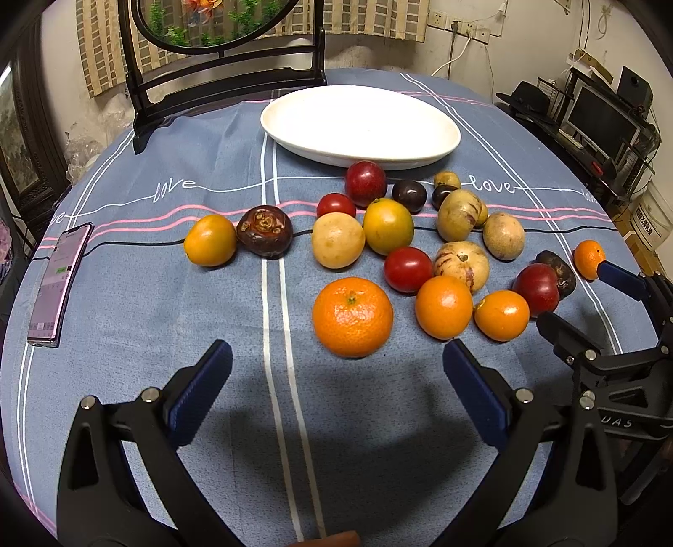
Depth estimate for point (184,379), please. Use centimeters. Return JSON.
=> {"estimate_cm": 7.3}
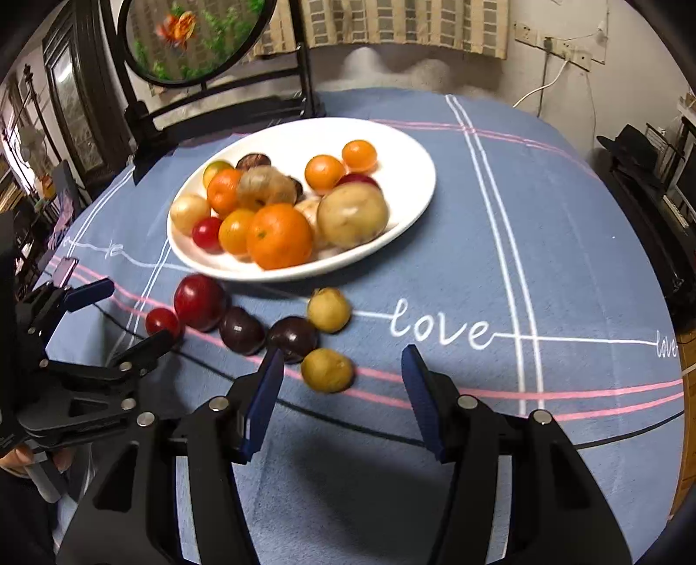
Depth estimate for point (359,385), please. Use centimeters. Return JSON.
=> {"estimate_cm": 14.3}
